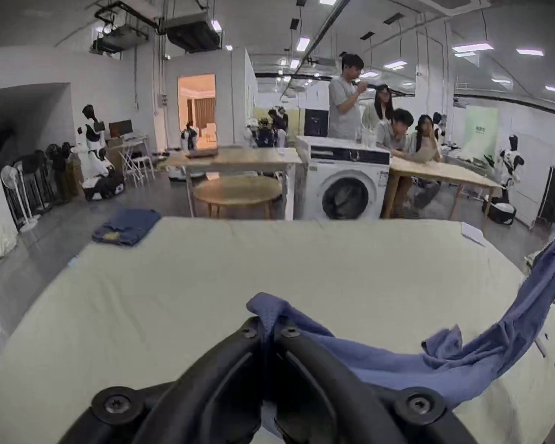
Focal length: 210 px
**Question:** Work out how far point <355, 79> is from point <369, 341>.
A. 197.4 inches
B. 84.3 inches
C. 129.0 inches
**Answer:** B

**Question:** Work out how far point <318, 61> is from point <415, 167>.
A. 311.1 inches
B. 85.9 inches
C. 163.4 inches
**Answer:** A

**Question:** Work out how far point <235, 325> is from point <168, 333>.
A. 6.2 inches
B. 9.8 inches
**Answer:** A

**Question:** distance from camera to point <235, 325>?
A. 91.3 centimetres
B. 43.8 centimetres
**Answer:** B

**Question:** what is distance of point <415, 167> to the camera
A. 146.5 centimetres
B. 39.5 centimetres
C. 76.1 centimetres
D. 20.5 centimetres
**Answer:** A

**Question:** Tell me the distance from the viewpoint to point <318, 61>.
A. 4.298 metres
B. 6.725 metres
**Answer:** B

